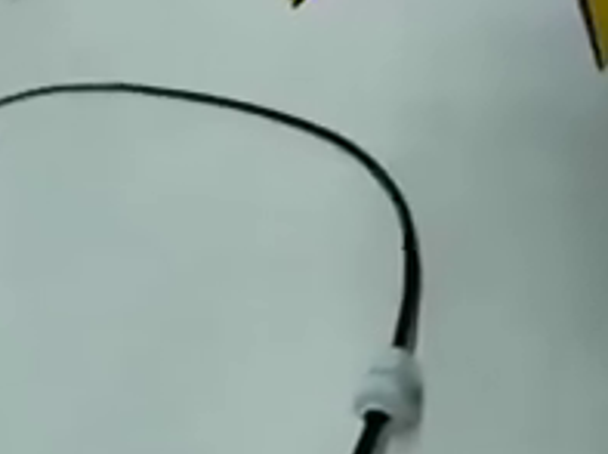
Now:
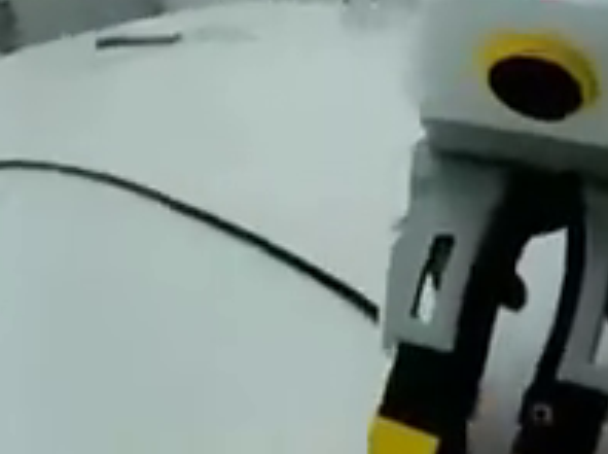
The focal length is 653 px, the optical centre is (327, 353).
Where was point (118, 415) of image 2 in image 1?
[180, 285]
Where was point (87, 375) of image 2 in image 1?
[144, 261]
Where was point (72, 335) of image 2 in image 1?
[119, 232]
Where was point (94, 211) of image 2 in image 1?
[96, 122]
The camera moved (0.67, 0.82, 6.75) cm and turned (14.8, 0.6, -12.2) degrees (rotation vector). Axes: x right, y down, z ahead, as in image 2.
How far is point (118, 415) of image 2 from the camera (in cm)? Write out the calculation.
In image 1: (180, 285)
Lens distortion: too large to triangulate
Depth ~ 25.3 cm
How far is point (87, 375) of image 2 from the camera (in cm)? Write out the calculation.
In image 1: (144, 261)
Lens distortion: too large to triangulate
Depth ~ 27.3 cm
